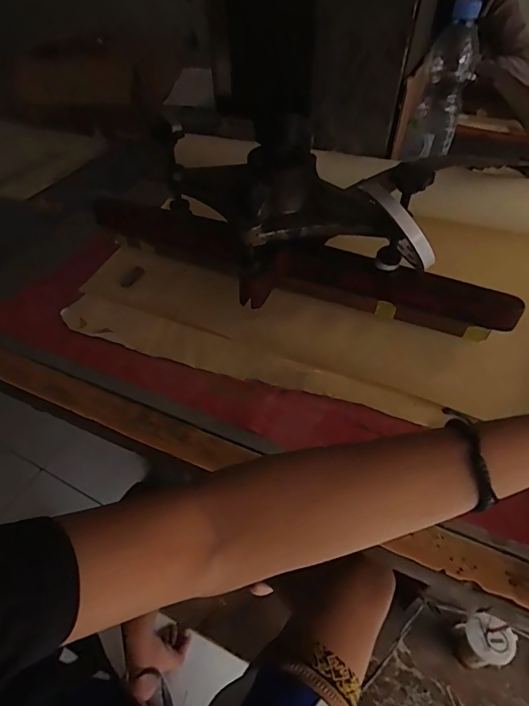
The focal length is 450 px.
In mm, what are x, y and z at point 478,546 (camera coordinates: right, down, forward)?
(161, 145, 345)

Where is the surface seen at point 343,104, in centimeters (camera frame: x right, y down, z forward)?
(10.4, -32.9, 58.9)

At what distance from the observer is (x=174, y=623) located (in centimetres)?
104.5

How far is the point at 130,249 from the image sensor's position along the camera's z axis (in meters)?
0.569

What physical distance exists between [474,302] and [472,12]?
0.402 m

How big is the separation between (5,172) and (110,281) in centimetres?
36.8

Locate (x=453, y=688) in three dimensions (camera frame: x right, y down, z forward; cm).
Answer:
(40.3, 71.9, 98.8)

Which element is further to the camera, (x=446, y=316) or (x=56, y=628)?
(x=446, y=316)

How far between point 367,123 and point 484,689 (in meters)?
1.151

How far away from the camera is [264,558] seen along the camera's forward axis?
0.886 ft

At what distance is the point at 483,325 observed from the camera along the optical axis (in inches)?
17.76

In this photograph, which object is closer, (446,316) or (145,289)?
(446,316)

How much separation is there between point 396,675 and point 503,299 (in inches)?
37.09

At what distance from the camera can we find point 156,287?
1.755 ft

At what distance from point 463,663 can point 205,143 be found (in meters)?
1.179

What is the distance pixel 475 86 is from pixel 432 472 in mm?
927

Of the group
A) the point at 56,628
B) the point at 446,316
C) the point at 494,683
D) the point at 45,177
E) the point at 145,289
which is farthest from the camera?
the point at 494,683

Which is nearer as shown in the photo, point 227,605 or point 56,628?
point 56,628

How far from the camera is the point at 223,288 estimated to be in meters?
0.506

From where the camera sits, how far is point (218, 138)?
25.66 inches

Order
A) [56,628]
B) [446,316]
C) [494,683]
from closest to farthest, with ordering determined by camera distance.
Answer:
1. [56,628]
2. [446,316]
3. [494,683]

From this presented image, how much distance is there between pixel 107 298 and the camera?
1.710 feet

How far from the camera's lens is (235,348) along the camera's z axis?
479 millimetres
